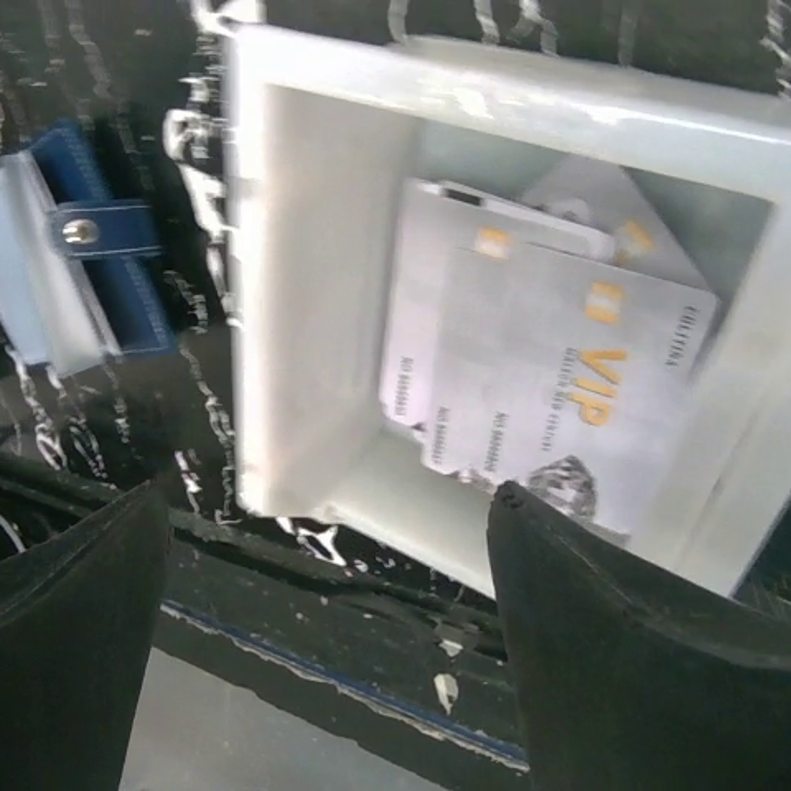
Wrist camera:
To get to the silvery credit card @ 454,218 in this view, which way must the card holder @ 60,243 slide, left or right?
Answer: right
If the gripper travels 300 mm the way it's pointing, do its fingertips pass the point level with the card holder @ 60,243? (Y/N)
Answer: Y
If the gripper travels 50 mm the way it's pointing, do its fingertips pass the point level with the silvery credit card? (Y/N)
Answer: N
